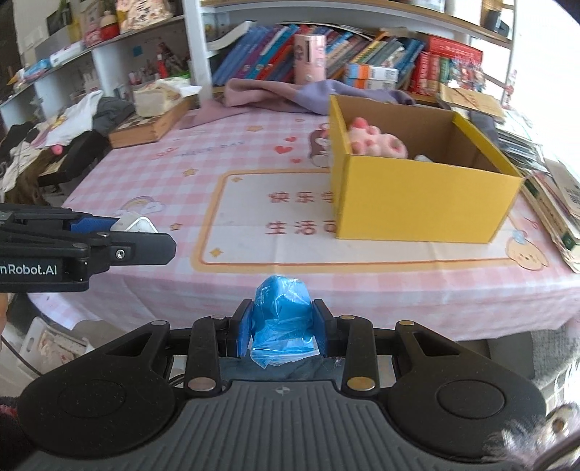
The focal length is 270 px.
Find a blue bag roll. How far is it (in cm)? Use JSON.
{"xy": [282, 315], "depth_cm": 12.8}
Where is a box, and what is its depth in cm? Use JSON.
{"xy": [428, 203], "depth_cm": 27.5}
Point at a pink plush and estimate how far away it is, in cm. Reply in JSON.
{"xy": [377, 143], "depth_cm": 38.4}
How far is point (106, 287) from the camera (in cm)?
33.0
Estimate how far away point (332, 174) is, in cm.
40.5
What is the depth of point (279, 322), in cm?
12.7
